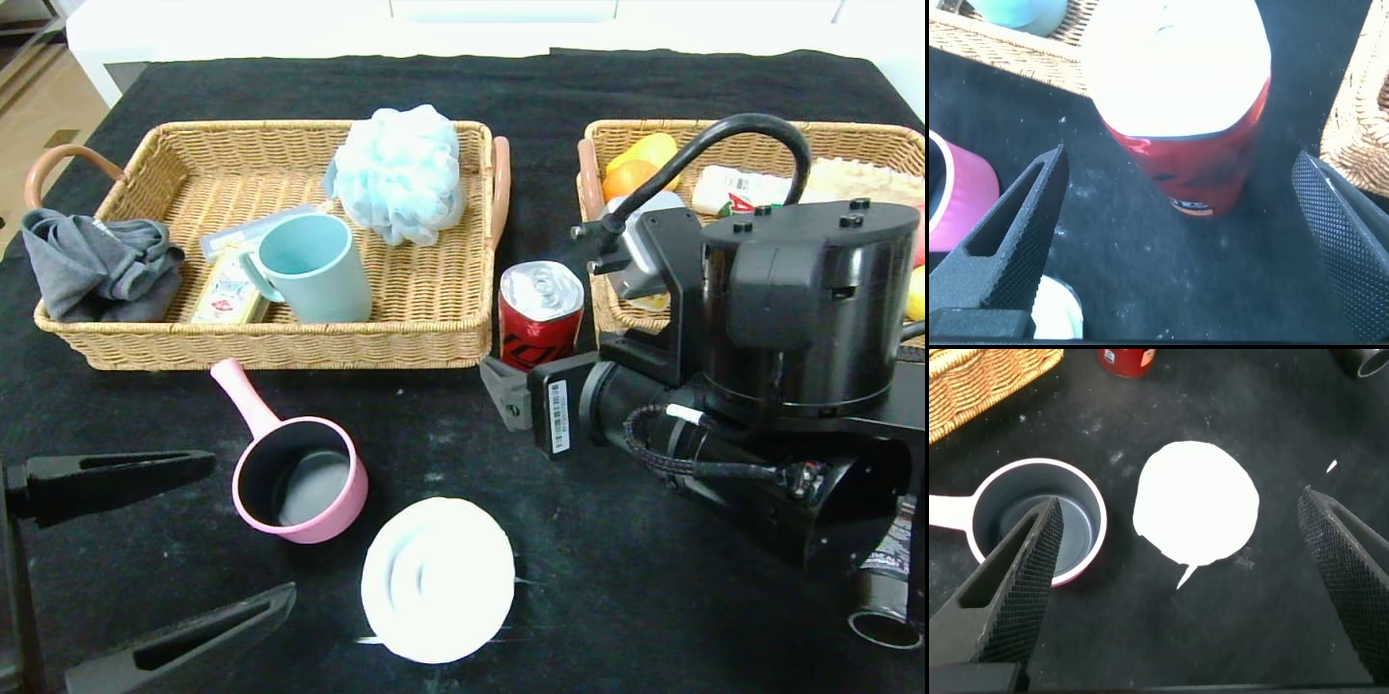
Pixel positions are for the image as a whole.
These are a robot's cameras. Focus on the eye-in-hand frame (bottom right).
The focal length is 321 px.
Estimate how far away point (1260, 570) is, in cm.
28.9
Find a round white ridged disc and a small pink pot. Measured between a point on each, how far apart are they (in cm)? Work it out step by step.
Round white ridged disc: pixel (1196, 502), depth: about 26.0 cm
Small pink pot: pixel (1077, 528), depth: about 26.4 cm
Difference in the image plane: about 10.0 cm
Depth difference = 26.4 - 26.0 = 0.4 cm
Straight-line distance = sqrt(difference in the image plane^2 + depth difference^2) = sqrt(10.0^2 + 0.4^2) = 10.0 cm
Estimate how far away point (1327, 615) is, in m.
0.29
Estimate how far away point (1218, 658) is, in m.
0.26
